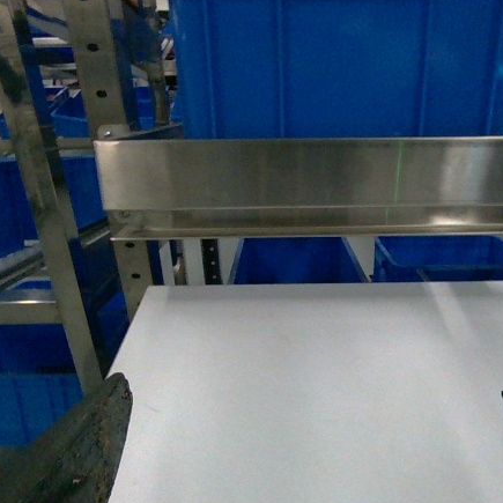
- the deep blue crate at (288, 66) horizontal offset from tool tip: 0.5 cm left.
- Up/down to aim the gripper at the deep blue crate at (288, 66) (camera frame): Up.
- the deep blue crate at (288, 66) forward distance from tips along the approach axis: 39.9 cm.
